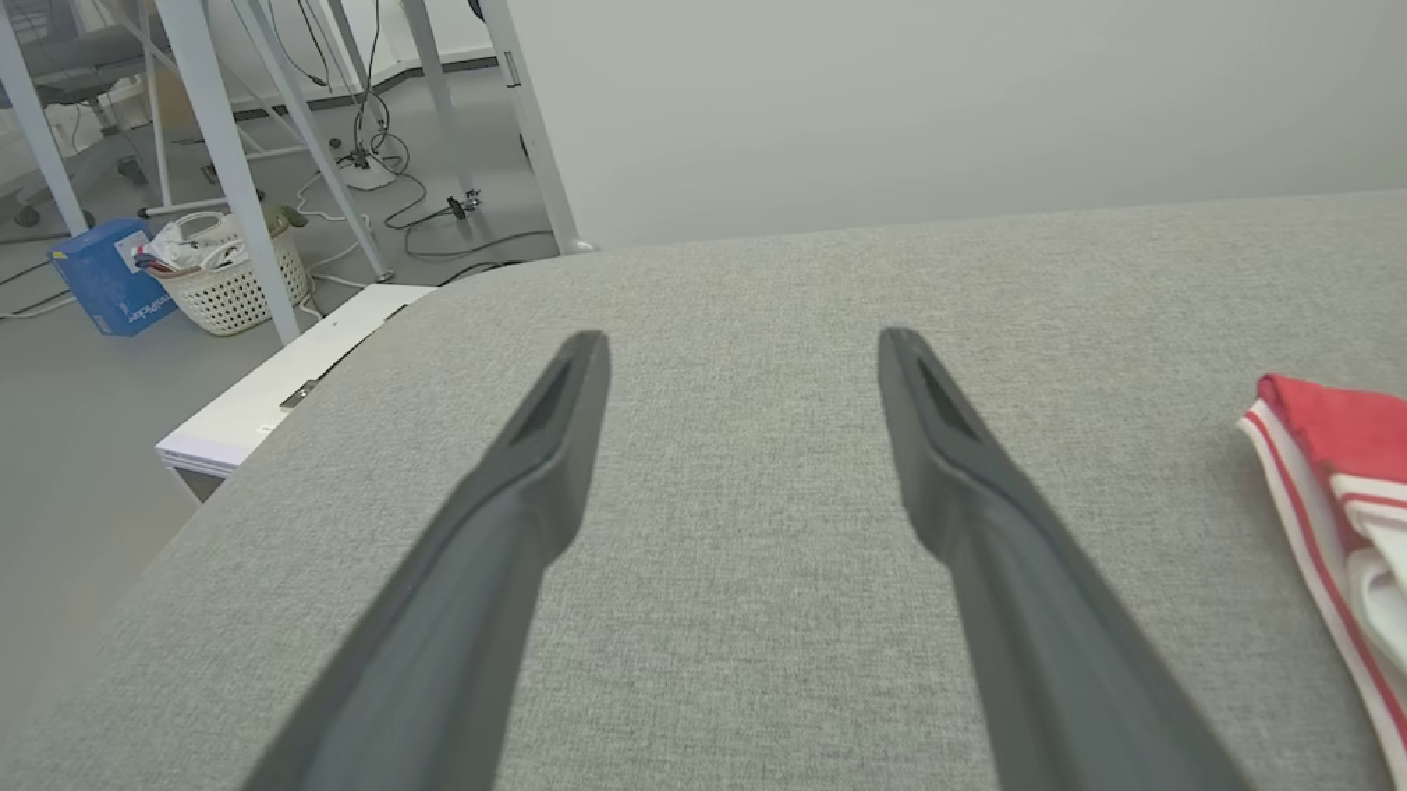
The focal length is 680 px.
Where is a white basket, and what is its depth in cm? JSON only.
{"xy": [218, 295], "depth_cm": 127.8}
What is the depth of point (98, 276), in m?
1.35
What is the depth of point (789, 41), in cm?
60.4
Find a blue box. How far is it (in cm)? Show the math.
Pixel: (124, 298)
Edge pixels: (91, 228), (140, 330)
Span in pixels = √((140 − 91)² + (330 − 228)²) = 113 px
Physical span ≈ 22.7 cm
Distance from the camera = focal length × physical span / span in pixels = 680 × 22.7 / 113 = 136.6 cm
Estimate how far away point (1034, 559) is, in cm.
6.7
